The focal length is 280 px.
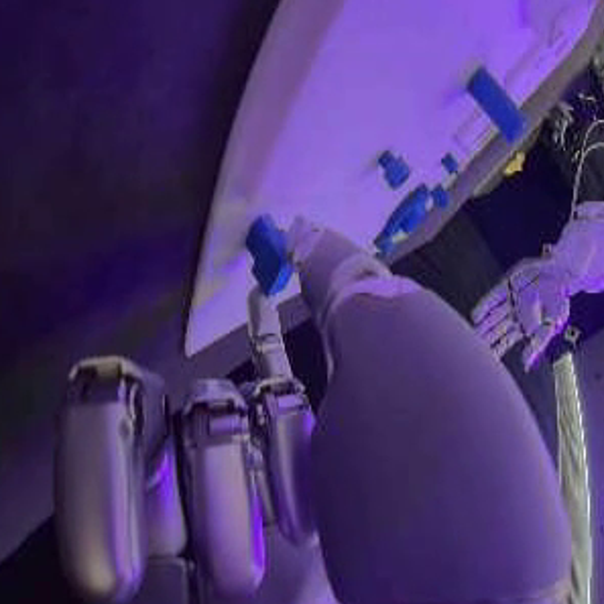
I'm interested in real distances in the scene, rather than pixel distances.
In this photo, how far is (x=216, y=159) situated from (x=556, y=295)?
0.403 meters

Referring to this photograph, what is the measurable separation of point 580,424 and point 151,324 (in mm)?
2500

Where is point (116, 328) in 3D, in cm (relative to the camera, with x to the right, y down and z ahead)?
(-8.7, 0.7, 11.4)

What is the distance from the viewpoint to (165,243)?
105 mm

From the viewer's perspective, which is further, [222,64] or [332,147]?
[332,147]

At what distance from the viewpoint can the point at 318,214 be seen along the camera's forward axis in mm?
154

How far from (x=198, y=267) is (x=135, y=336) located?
0.046 metres

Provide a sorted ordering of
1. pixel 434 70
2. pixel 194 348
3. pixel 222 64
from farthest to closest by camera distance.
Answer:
1. pixel 194 348
2. pixel 434 70
3. pixel 222 64

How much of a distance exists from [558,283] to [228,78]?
411 millimetres

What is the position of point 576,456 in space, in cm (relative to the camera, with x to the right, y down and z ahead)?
(186.5, 77.9, 112.7)

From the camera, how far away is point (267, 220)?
0.413ft

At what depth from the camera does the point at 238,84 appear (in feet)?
0.256

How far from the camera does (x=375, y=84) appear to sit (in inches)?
3.43

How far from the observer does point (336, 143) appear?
0.341 ft

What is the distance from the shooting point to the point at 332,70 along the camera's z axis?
0.072m

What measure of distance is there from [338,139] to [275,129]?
1.26 inches

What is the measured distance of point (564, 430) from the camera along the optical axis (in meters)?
1.366

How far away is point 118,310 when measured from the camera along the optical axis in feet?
0.355

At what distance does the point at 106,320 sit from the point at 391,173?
0.143 metres

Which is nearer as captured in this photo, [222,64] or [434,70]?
[222,64]

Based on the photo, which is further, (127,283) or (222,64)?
(127,283)

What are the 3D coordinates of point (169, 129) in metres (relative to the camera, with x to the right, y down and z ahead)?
(-0.040, -0.042, 0.073)

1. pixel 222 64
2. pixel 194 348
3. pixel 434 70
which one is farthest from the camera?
pixel 194 348
